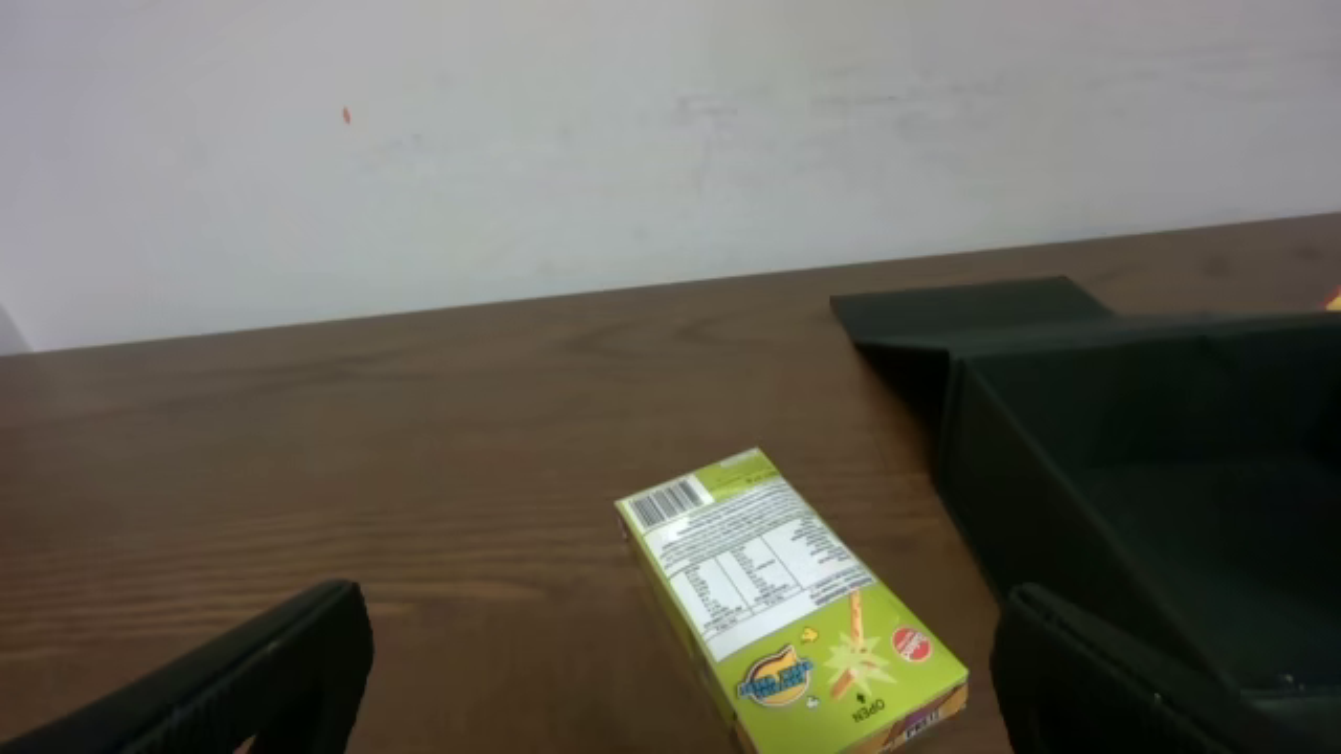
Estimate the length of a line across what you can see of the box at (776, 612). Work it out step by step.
Real size ≈ 7.7 cm
Edges: (697, 659), (861, 563)
Size in the image = √((861 − 697)² + (659 − 563)²) = 190 px
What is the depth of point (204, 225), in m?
0.566
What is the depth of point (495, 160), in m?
0.554
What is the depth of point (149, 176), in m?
0.544
